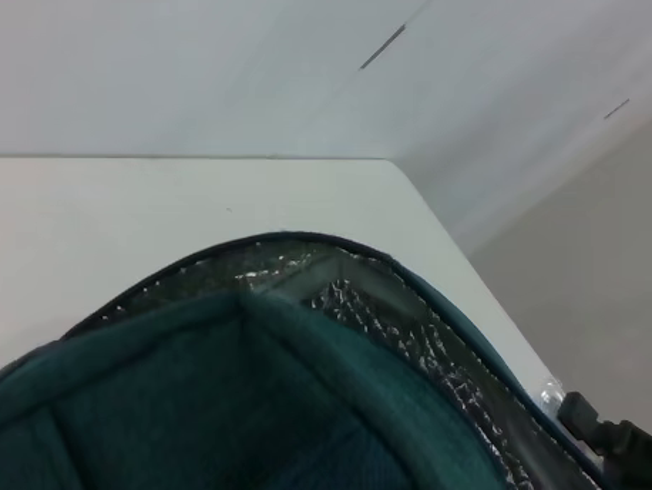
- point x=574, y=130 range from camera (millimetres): 1267
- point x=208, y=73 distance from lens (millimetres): 513
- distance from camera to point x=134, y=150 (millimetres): 547
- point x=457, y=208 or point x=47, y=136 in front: point x=47, y=136
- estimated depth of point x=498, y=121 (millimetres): 984
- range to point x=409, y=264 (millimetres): 773
